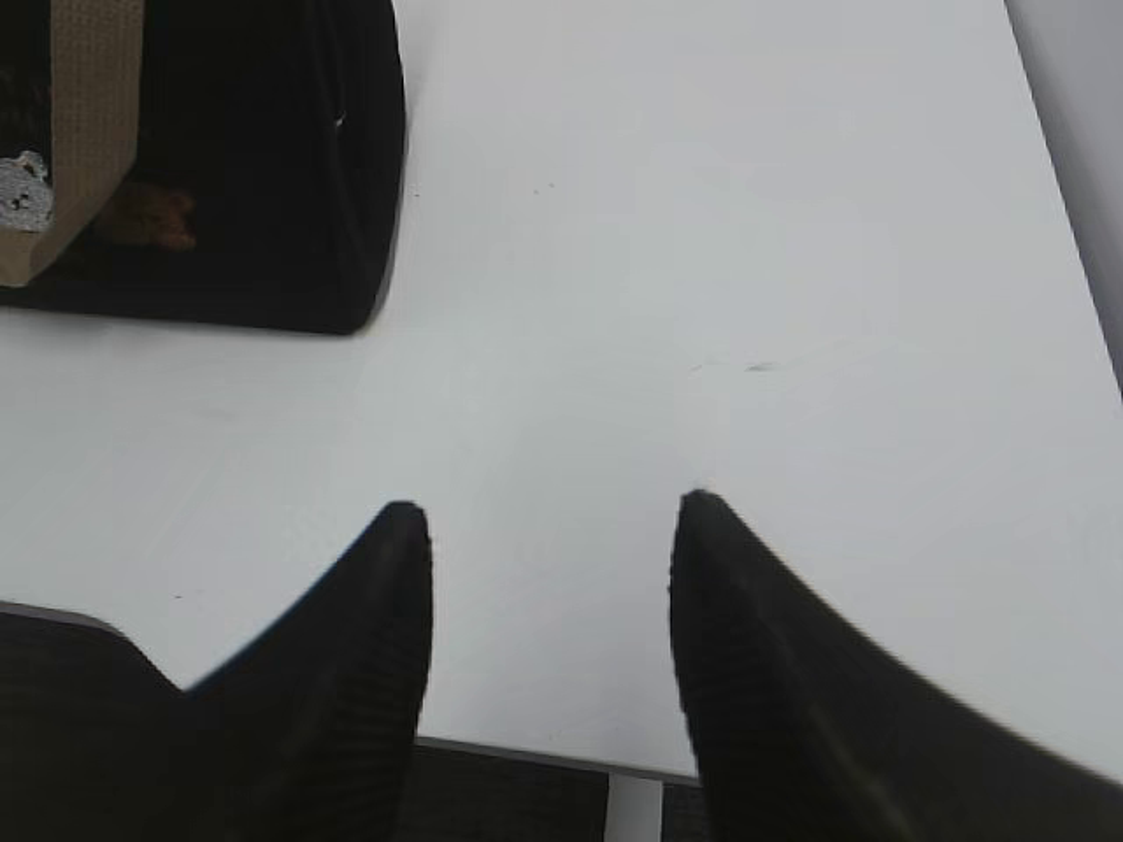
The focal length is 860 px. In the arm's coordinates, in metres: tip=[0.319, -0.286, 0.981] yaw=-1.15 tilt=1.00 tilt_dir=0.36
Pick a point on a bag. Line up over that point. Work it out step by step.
Bag: at (251, 218)
Going straight down, the gripper lands at: (493, 791)
Offset right in the image ≈ -0.097 m
Offset up in the image ≈ 0.189 m
Image right, in the arm's axes = (cos(yaw), sin(yaw)) = (cos(-1.15), sin(-1.15)) = (0.408, -0.913)
Image up, in the arm's axes = (-sin(yaw), cos(yaw)) = (0.913, 0.408)
Move = offset right × image right + offset up × image up = -0.097 × (0.408, -0.913) + 0.189 × (0.913, 0.408) = (0.133, 0.166) m
Target = tip + move = (0.319, -0.286) + (0.133, 0.166) = (0.452, -0.120) m
Distance to move = √(0.133² + 0.166²) = 0.213 m
Lined up to begin with (within 0.02 m)? 0.213 ≥ 0.02, so no
